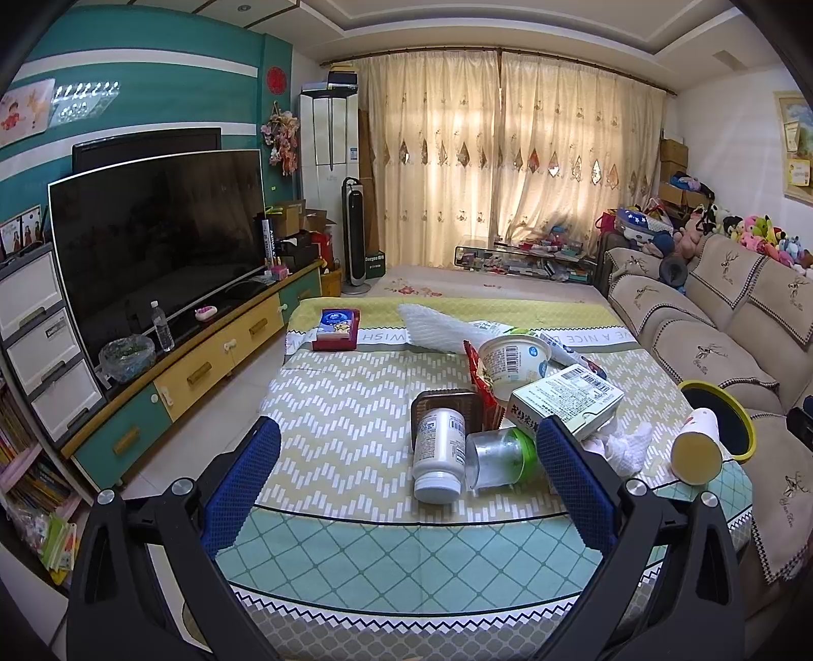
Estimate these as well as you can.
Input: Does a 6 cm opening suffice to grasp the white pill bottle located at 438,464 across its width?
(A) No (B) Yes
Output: B
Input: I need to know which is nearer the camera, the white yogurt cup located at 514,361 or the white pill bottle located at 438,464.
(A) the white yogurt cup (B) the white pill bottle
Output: B
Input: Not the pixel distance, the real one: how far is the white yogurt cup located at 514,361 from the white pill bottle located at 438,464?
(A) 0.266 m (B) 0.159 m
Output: B
